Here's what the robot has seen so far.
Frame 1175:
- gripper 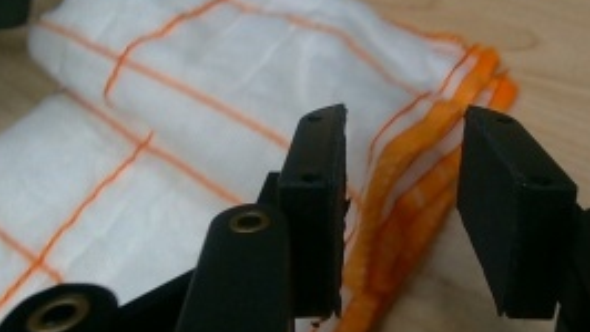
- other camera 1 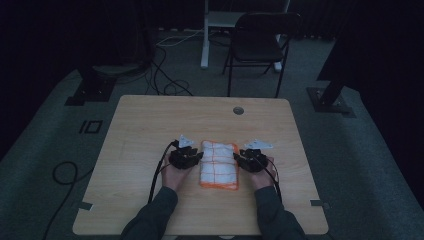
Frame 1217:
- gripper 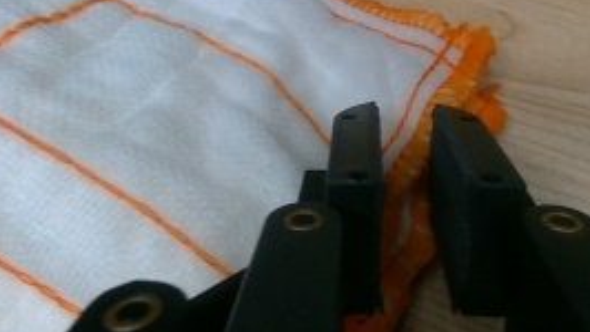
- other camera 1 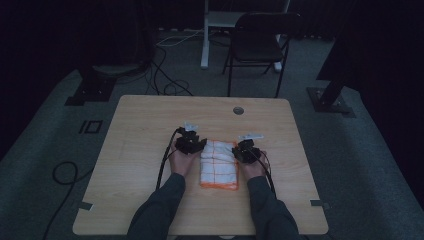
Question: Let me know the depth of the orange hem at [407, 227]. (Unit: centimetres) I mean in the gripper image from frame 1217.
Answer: 8.9

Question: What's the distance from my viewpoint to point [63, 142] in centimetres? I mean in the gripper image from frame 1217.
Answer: 10.4

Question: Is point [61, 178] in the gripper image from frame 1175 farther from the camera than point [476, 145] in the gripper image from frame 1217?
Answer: yes

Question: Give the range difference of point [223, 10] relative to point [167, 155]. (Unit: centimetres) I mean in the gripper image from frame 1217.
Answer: 2.6

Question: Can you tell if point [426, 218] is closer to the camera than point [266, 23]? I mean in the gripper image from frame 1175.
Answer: yes

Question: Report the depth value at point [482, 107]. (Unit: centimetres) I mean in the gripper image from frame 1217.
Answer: 9.7

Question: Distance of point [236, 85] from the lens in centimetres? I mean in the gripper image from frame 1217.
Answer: 10.7

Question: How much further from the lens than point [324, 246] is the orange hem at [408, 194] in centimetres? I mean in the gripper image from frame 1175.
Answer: 4.9

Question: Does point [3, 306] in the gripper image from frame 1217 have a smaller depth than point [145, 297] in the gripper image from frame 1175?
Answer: no

